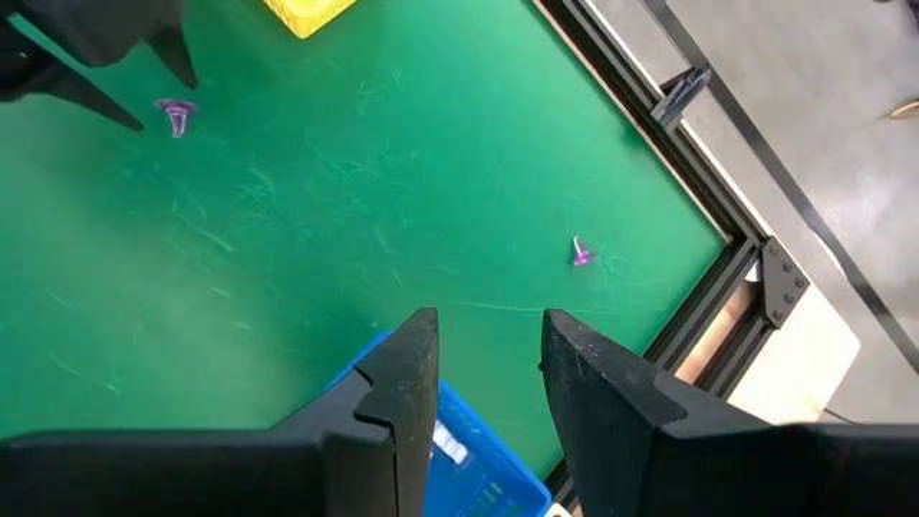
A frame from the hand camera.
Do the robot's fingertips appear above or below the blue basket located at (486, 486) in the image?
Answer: above
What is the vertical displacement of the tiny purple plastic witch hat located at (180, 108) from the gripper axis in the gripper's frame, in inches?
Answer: 1.6 inches up
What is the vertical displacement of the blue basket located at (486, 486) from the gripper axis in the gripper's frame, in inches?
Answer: 8.2 inches down
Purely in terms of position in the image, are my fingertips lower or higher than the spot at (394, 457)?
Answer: higher
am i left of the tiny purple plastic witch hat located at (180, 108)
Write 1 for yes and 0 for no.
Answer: 0
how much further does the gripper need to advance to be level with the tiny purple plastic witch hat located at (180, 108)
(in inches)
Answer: approx. 8.5 inches
